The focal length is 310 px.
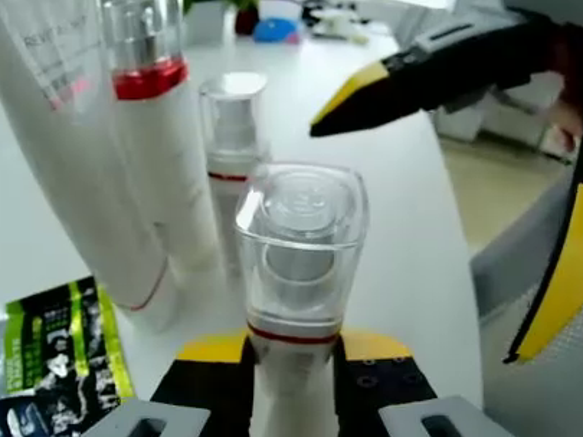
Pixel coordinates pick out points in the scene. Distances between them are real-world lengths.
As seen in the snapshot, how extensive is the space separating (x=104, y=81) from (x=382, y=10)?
182.5 centimetres

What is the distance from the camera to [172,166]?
14.2cm

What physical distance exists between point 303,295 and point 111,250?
86 mm

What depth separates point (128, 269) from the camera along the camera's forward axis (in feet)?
0.40

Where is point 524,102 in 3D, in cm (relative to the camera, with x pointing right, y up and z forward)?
(172.0, 81.0, 163.1)

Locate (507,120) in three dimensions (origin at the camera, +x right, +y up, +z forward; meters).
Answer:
(1.613, 0.700, 1.766)

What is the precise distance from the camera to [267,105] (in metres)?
0.40

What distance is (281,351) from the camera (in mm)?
87

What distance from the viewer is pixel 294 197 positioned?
0.07 m

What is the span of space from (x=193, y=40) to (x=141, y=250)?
0.86 metres

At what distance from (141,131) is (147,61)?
3.3 cm

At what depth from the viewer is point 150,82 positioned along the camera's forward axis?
0.375 ft

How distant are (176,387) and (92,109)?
0.309ft

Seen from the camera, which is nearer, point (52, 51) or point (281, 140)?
point (52, 51)

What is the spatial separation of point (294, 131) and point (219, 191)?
0.22m

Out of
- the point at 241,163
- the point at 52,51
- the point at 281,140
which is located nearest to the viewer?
the point at 52,51

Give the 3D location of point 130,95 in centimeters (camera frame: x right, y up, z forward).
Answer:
(-7.1, 5.4, 11.4)

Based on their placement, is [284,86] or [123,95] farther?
[284,86]

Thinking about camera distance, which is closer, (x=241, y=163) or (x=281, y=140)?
(x=241, y=163)

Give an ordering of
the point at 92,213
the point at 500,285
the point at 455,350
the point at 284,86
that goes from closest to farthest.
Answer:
the point at 92,213 → the point at 455,350 → the point at 500,285 → the point at 284,86

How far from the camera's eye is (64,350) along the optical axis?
0.444 ft

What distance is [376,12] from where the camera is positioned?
1.39 meters

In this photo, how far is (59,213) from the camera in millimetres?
87
